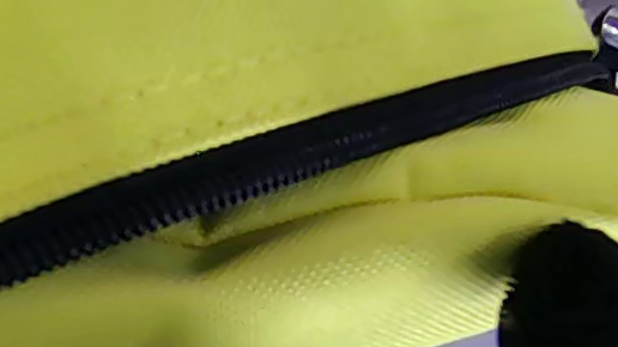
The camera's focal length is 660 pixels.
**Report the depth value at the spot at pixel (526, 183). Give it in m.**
Its depth is about 0.110 meters.

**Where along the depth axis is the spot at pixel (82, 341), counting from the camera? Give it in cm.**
About 8.6 centimeters.

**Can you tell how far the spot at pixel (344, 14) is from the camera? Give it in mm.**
About 104 millimeters.

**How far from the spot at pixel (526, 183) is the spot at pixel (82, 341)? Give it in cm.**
Straight line: 7.3 centimeters.

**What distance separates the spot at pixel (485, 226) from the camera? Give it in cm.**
Its depth is about 9.9 centimeters.

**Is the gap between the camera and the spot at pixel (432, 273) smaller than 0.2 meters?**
yes

